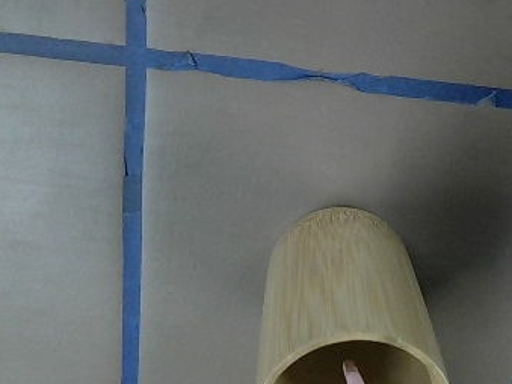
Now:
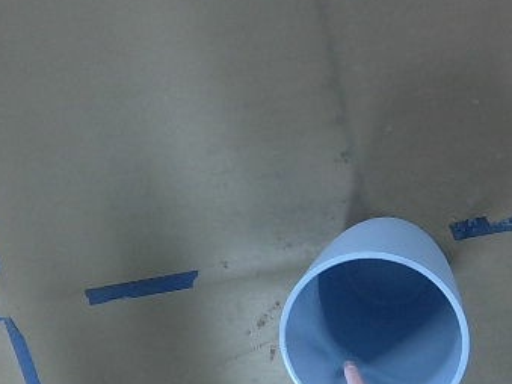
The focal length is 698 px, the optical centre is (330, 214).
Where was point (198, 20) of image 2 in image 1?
out of view
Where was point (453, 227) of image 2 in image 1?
out of view
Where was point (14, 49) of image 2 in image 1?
out of view
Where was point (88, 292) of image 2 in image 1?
out of view
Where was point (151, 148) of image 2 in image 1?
out of view
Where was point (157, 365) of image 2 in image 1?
out of view
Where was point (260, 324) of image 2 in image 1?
out of view
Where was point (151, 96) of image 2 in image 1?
out of view
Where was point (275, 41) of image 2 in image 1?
out of view
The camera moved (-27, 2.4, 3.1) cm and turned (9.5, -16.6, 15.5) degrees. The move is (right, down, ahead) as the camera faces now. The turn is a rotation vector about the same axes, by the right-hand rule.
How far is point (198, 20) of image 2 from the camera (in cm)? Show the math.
Same point in image 1: out of view, so can't triangulate
Depth by eye ≈ 37.0 cm
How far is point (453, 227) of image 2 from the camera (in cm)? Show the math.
Same point in image 1: out of view, so can't triangulate
Depth by eye ≈ 37.6 cm
